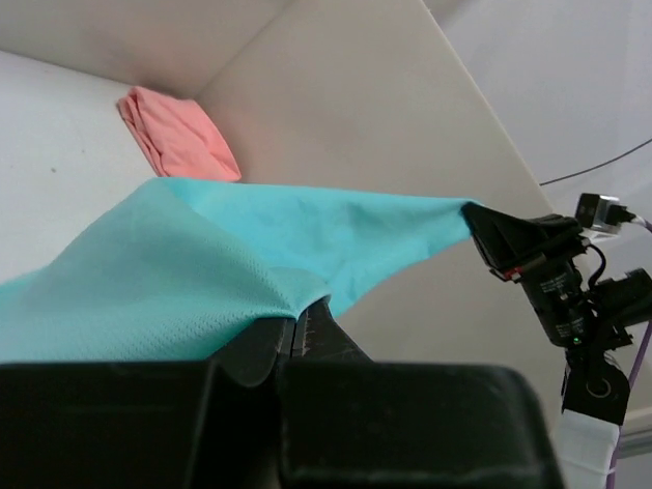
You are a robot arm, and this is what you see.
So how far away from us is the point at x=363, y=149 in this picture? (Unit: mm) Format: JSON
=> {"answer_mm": 831}
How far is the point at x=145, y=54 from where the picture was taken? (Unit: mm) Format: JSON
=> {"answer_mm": 780}
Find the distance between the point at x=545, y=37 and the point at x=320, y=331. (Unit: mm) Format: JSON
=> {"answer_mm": 1372}
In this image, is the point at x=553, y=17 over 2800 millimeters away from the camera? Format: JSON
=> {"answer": false}
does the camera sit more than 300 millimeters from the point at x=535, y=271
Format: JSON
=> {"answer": true}
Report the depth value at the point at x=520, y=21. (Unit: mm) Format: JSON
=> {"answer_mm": 1188}
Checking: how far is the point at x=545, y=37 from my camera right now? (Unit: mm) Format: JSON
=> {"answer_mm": 1158}
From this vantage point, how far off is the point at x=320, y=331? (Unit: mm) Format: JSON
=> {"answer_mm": 96}
